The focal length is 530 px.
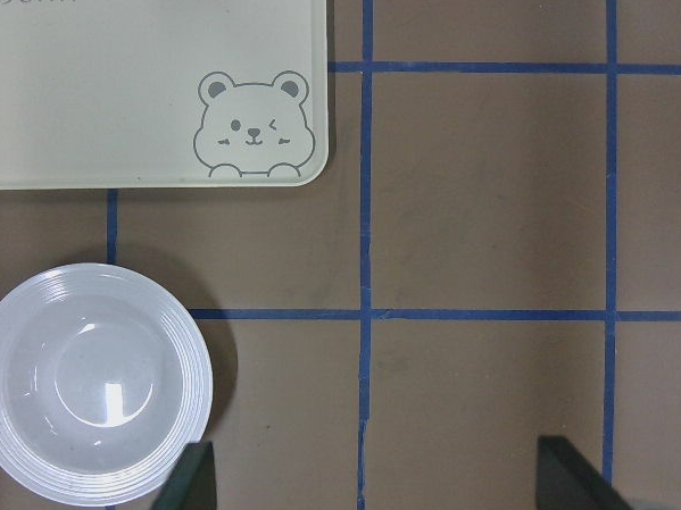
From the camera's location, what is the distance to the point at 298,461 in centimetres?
50.8

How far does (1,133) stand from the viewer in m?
0.501

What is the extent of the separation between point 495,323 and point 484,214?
10.6 cm

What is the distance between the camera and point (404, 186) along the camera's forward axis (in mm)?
512

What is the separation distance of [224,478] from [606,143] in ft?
1.612

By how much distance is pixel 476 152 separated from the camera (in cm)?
51.3

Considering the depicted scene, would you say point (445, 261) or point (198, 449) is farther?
point (445, 261)

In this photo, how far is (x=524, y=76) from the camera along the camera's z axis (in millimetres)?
514

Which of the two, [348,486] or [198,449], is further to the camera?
[348,486]

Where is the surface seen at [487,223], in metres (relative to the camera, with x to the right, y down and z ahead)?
(0.141, -0.031, 0.513)

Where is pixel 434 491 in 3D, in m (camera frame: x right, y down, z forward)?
(0.091, 0.229, 0.511)

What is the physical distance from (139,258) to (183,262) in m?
0.043

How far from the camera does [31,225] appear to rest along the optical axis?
50.5 centimetres

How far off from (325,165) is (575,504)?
419mm

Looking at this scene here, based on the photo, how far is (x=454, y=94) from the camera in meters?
0.513

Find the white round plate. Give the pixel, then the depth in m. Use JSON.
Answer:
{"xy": [91, 383], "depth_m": 0.500}

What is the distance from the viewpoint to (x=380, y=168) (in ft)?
1.677
